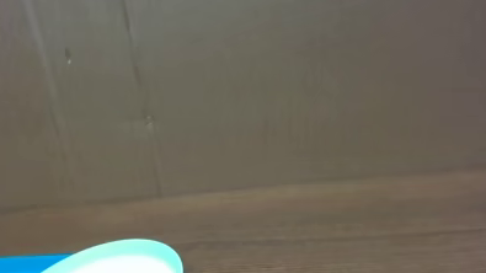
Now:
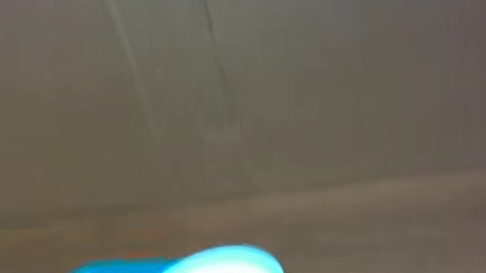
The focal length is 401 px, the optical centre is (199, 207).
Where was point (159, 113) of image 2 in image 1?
[64, 100]
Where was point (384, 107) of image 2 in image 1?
[290, 113]
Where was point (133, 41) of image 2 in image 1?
[39, 18]
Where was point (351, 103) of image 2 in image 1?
[260, 106]
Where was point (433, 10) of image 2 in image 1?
[336, 23]
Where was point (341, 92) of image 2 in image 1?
[251, 94]
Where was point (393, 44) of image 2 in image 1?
[300, 52]
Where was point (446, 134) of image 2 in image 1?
[344, 144]
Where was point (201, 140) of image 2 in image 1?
[108, 133]
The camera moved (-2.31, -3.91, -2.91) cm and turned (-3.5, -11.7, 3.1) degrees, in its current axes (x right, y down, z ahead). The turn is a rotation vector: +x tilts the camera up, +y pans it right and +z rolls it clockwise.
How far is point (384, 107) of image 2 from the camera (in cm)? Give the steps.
In image 1: (290, 113)
Lens distortion: small
Without the rotation = (290, 113) rotated by (3.5, 11.7, -3.1) degrees = (378, 71)
Disparity in y = 71 - 107 = -36 px
Pixels from centre = 71 - 207 = -136 px
Depth = (focal length * move down - pixels from centre * move ahead) / disparity = (401 * (-3.91) - (-136) * (-2.91)) / (-36) = (-1567.91 - 395.76) / (-36) = -1963.67 / (-36) = 54.5 cm
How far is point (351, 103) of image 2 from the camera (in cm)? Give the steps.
In image 1: (260, 106)
Lens distortion: small
Without the rotation = (260, 106) rotated by (3.5, 11.7, -3.1) degrees = (343, 68)
Disparity in y = 68 - 103 = -35 px
Pixels from centre = 68 - 207 = -139 px
Depth = (focal length * move down - pixels from centre * move ahead) / disparity = (401 * (-3.91) - (-139) * (-2.91)) / (-35) = (-1567.91 - 404.49) / (-35) = -1972.4 / (-35) = 56.4 cm
